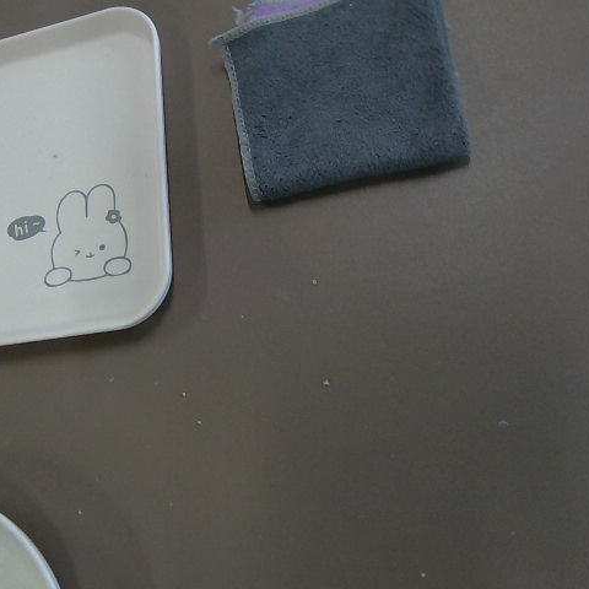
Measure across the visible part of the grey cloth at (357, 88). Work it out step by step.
Real size ~ 12.3 cm
Edges: (235, 114), (452, 68)
Size in the image = sqrt((452 - 235)**2 + (114 - 68)**2) = 222 px
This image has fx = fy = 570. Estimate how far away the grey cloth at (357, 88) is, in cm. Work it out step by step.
Distance from the camera = focal length * real size / size in the image = 570 * 12.3 / 222 = 31.6 cm
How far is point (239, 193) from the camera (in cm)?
33.9
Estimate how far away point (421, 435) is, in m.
0.281
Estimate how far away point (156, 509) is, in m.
0.308
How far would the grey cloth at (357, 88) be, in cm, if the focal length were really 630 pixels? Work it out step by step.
Distance from the camera = focal length * real size / size in the image = 630 * 12.3 / 222 = 34.9 cm
